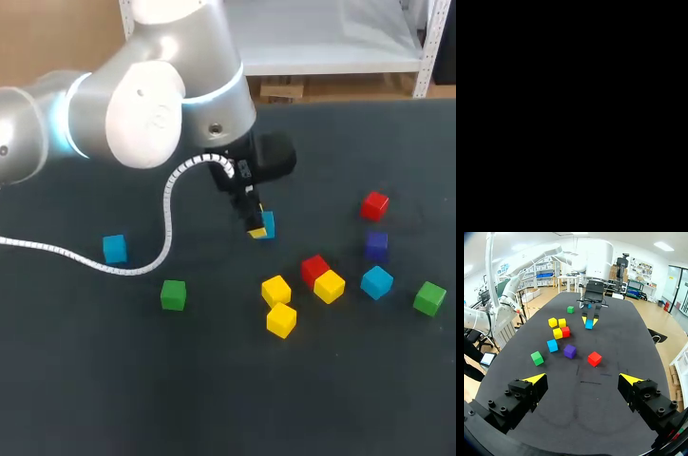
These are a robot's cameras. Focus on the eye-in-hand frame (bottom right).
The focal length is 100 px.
Q1. Measured side to side, is the red cube located at (593, 358) larger than 2 cm? Reply YES or NO.
A1. YES

